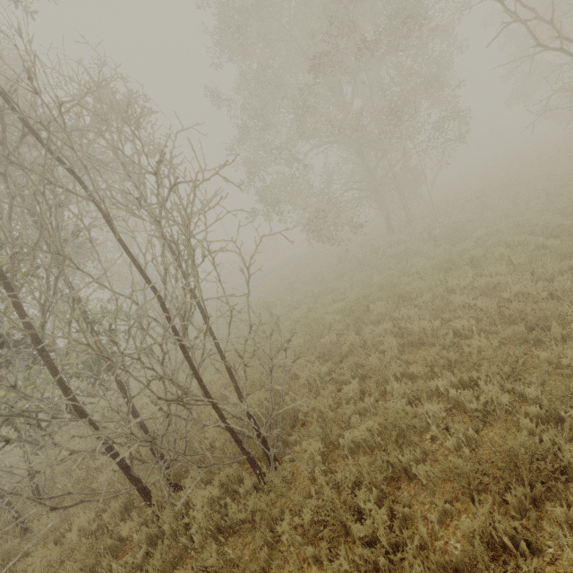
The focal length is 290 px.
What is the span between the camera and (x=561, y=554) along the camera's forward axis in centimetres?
255

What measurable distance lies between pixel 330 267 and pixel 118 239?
1294cm

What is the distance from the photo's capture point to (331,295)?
34.9ft

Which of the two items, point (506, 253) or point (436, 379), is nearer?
point (436, 379)

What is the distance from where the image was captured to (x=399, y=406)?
14.7ft

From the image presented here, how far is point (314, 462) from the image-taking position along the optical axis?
450 cm

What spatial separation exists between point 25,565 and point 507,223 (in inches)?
583

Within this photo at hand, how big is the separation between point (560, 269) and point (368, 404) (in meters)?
5.17

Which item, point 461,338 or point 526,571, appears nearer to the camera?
point 526,571

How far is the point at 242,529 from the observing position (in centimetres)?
414

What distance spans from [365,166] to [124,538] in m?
18.1

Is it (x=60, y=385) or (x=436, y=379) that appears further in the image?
(x=436, y=379)

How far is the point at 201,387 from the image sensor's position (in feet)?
14.1

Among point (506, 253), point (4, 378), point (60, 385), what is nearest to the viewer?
point (60, 385)

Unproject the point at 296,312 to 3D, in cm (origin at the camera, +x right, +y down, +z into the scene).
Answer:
(38, 94, 1051)

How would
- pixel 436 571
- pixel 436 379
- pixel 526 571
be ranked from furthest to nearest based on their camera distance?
pixel 436 379 → pixel 436 571 → pixel 526 571

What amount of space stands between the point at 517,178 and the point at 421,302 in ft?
45.6

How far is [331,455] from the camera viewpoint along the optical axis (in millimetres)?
4695

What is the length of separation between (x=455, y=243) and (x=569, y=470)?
29.7 feet

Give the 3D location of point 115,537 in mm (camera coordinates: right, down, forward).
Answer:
(-2904, 4277, 4879)

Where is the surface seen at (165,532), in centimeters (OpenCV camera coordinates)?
(-180, 364, 425)

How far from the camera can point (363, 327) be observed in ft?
24.0
